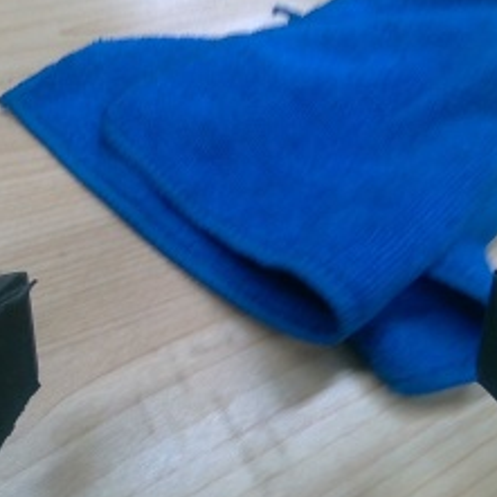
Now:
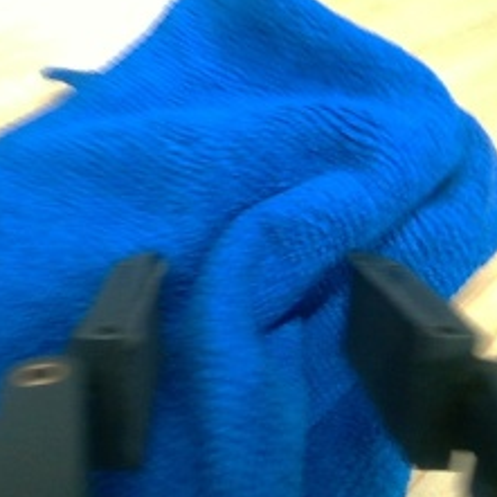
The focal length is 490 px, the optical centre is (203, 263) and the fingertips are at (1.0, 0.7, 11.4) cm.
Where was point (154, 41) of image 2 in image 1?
out of view
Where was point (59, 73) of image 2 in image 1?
[282, 7]
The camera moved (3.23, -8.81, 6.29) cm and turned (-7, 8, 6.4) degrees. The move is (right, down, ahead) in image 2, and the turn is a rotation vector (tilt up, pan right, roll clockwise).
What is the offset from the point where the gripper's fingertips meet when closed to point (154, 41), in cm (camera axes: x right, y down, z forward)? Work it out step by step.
Same point in image 1: out of view, so can't triangulate
Estimated depth ≈ 14.3 cm
Right of the camera = (x - centre x) · depth / focal length = (154 - 203) · 14.3 / 490 = -1.4 cm
Down from the camera = (y - centre y) · depth / focal length = (41 - 263) · 14.3 / 490 = -6.5 cm
From the fingertips = (right, down, depth) - fingertips = (-1.4, -6.5, 14.3) - (1.0, 0.7, 11.4) = (-2.4, -7.2, 2.9) cm
Between the fingers? no
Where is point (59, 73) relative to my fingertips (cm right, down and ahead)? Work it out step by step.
Same point in image 1: (282, 7)
Lens distortion: small
Corrected for the turn = (282, 7) rotated by (7, -8, -6.4) degrees = (182, -76)
Disparity in y = -76 - 73 = -149 px
Pixels from centre = -76 - 263 = -339 px
Depth = (focal length · move down - pixels from centre · move ahead) / disparity = (490 · (-8.81) - (-339) · 6.29) / (-149) = (-4316.9 - (-2132.31)) / (-149) = -2184.59 / (-149) = 14.7 cm
Right of the camera = (x - centre x) · depth / focal length = (59 - 203) · 14.7 / 490 = -4.3 cm
Down from the camera = (y - centre y) · depth / focal length = (73 - 263) · 14.7 / 490 = -5.7 cm
From the fingertips = (right, down, depth) - fingertips = (-4.3, -5.7, 14.7) - (1.0, 0.7, 11.4) = (-5.3, -6.4, 3.3) cm
Between the fingers? no
